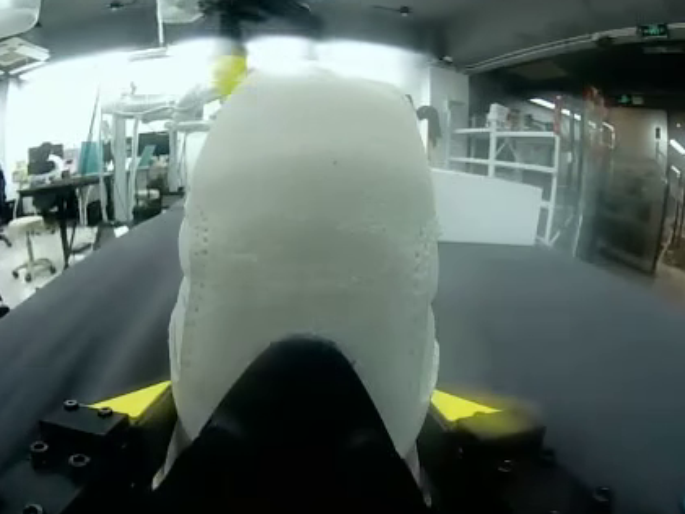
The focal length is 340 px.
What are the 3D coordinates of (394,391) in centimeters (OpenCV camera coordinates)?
(1.5, 3.6, 8.7)

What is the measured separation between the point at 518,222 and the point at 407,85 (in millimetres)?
4768

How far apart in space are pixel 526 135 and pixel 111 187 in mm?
4065

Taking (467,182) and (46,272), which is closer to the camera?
(467,182)

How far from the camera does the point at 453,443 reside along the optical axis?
80 mm

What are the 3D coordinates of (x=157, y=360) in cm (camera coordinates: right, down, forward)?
(-9.6, 5.4, 15.5)

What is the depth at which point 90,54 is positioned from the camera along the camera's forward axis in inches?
119.94

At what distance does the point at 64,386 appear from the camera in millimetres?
117

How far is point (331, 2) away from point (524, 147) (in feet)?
10.306

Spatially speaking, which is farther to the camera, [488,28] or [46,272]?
[488,28]

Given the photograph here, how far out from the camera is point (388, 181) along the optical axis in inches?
3.15

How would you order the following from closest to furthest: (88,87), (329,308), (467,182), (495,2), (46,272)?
(329,308)
(467,182)
(46,272)
(495,2)
(88,87)

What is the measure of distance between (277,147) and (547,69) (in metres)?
5.175

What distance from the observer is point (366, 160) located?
0.078 m

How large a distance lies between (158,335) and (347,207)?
0.159 m

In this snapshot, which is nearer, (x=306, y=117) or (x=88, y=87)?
(x=306, y=117)

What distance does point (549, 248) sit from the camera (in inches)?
20.73

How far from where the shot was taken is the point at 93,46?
3.023m

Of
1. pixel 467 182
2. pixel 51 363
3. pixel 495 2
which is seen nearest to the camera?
pixel 51 363

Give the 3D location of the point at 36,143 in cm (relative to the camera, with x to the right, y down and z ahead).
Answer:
(-406.8, -162.1, 309.1)

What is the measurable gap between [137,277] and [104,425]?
0.234m

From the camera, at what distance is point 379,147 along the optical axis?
8.1 centimetres

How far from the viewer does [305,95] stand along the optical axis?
8.0 centimetres
